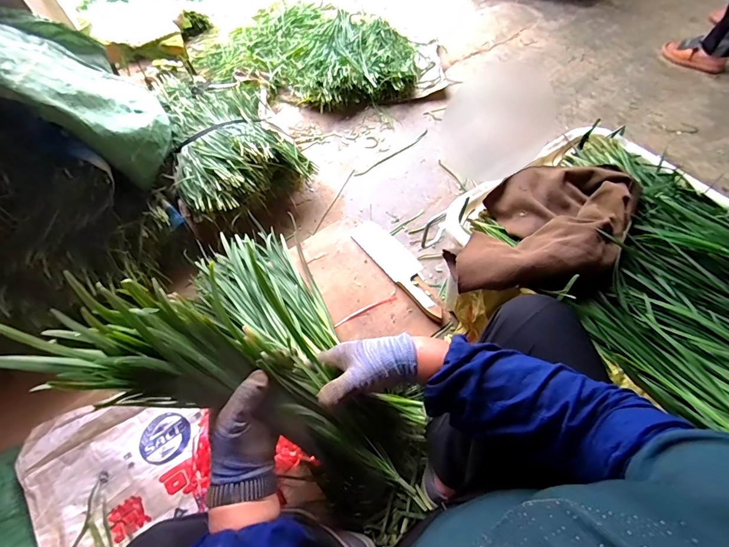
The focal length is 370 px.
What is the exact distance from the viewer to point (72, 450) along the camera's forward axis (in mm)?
856

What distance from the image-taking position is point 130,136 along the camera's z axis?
3.017 feet

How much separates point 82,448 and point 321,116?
129.6cm

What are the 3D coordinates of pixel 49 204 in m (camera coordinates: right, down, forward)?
(-0.741, -0.161, 0.869)

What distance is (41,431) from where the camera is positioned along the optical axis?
858 mm

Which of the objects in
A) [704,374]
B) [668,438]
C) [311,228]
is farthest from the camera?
[311,228]

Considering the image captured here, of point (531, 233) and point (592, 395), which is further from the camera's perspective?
point (531, 233)

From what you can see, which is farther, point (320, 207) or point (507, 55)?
point (507, 55)

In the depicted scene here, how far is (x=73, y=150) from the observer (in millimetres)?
843

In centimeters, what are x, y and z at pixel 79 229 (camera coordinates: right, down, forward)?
(-70.9, -10.9, 91.9)

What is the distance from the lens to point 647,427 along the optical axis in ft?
1.055

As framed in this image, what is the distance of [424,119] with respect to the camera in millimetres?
1444

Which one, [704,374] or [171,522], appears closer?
[171,522]

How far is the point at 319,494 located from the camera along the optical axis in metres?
0.800

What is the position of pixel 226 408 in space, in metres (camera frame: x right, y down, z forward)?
(-0.140, 0.136, 0.374)

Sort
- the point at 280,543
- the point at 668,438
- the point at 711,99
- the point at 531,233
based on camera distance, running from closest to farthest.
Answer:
the point at 668,438, the point at 280,543, the point at 531,233, the point at 711,99

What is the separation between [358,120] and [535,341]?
1.214 metres

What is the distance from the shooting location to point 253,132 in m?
1.100

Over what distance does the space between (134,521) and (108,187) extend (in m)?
0.781

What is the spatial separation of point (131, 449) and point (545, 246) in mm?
988

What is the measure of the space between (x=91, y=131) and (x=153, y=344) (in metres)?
0.769

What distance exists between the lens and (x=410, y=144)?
138.4cm

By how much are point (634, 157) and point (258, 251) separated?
2.724ft
